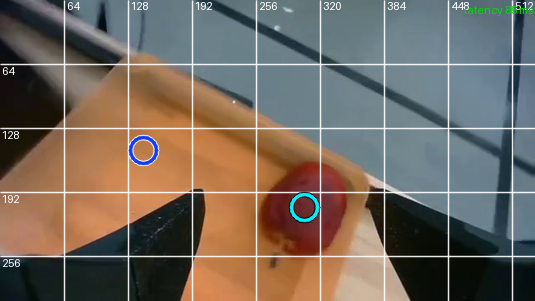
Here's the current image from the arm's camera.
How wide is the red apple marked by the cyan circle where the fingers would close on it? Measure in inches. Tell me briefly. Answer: 3.0 in, roughly.
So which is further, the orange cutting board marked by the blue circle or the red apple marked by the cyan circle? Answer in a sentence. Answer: The orange cutting board is farther.
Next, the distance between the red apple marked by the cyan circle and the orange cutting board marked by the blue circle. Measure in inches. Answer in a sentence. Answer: They're about 7.1 in apart.
